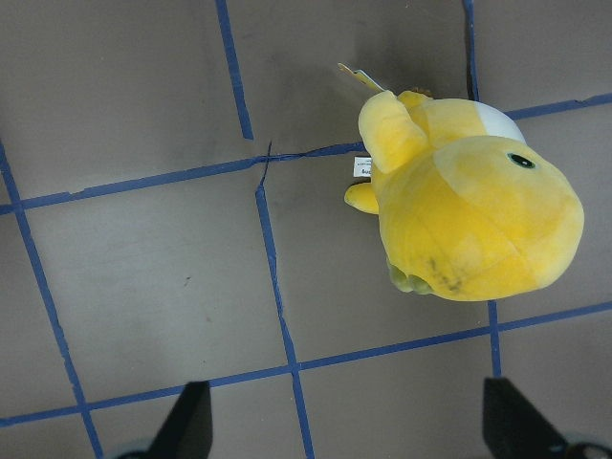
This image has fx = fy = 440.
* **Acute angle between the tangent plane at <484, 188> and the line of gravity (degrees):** 58
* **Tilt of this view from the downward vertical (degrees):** 13
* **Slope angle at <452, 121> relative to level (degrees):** 51
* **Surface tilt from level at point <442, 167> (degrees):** 56
